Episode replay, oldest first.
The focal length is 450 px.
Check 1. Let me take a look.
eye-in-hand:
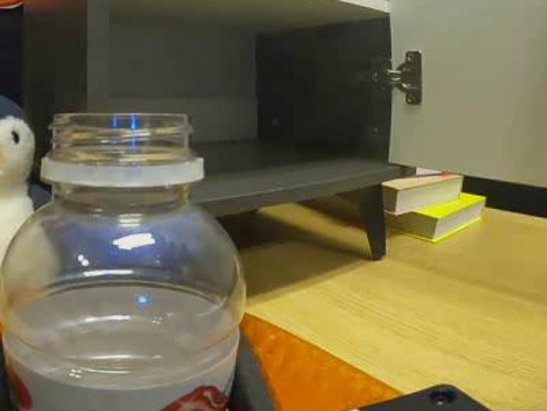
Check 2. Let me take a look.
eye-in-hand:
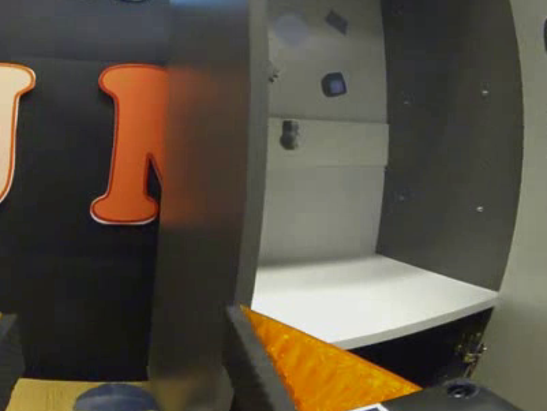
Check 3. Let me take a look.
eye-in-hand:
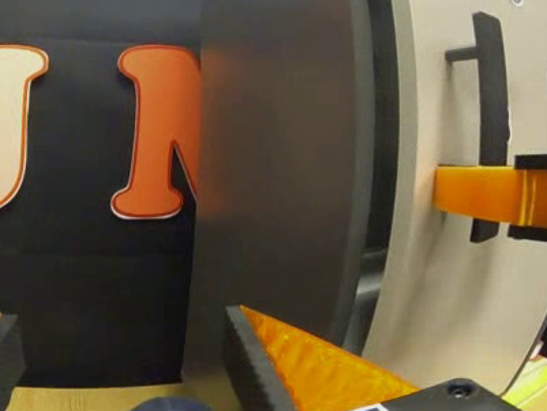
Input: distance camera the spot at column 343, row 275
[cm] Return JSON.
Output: {"estimate_cm": 29.6}
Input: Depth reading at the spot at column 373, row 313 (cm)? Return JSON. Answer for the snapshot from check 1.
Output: {"estimate_cm": 42.4}
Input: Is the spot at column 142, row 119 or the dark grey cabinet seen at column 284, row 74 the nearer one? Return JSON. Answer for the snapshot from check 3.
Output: {"estimate": "dark grey cabinet seen at column 284, row 74"}
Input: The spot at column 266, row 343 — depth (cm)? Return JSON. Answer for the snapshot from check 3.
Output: {"estimate_cm": 14.1}
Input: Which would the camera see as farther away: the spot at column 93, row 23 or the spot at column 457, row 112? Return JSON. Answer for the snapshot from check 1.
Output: {"estimate": "spot at column 457, row 112"}
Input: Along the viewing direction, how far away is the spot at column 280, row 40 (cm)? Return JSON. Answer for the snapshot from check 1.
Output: {"estimate_cm": 59.3}
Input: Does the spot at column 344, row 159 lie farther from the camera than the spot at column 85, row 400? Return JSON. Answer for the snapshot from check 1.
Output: {"estimate": true}
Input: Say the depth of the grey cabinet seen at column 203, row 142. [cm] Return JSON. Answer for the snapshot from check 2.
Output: {"estimate_cm": 42.4}
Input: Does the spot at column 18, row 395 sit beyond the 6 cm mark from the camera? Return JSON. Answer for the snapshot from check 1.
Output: {"estimate": true}
